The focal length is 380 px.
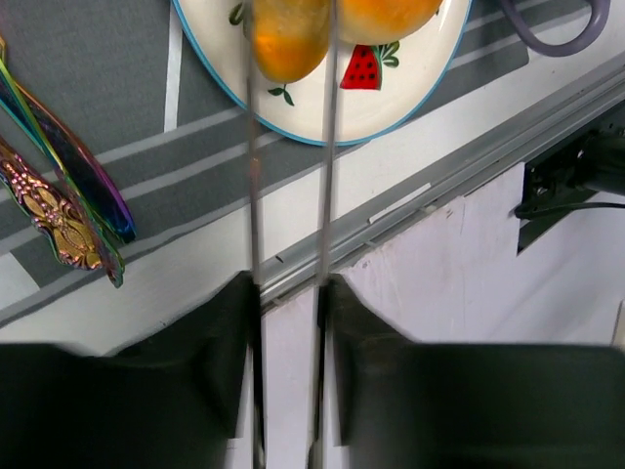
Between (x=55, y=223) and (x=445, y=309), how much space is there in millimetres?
364

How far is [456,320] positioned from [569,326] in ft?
1.132

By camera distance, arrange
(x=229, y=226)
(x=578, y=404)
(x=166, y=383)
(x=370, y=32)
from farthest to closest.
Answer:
(x=229, y=226)
(x=370, y=32)
(x=166, y=383)
(x=578, y=404)

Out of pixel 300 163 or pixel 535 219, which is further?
pixel 535 219

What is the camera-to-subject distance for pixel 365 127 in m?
0.259

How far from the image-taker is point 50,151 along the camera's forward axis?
0.168 m

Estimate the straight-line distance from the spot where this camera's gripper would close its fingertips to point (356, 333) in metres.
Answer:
0.065

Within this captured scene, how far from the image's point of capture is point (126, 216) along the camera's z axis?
20.8cm

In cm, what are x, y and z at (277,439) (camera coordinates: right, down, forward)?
(-2.5, 18.1, 34.3)

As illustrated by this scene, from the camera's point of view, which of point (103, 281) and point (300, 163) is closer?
point (103, 281)

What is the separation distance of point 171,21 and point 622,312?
90.6 centimetres

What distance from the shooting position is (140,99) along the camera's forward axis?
0.631 feet

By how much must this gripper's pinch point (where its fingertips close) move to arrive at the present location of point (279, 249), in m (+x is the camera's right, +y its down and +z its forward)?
(-0.013, -0.009, 0.126)

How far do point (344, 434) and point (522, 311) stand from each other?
0.514 metres

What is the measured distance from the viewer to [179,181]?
0.217 meters

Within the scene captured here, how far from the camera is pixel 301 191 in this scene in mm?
267

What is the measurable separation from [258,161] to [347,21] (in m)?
0.093

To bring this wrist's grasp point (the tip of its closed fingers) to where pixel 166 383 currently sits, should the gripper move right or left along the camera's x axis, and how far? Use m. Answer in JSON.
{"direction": "left", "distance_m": 0.017}

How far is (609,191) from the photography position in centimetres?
41.5

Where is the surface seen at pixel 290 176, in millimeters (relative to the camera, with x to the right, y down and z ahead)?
(-10, -41, 256)

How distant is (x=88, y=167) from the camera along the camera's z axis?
0.190 m

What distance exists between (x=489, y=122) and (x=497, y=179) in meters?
0.060

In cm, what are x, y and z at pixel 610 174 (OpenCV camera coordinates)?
(32.5, -6.8, 40.3)

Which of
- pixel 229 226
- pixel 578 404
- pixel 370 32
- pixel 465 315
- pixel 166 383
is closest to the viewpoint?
pixel 578 404

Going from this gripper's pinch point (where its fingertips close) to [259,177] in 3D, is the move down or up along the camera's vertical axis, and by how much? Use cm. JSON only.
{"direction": "up", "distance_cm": 5.5}

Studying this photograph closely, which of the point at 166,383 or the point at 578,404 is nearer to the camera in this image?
the point at 578,404

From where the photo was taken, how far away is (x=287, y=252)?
0.917 ft
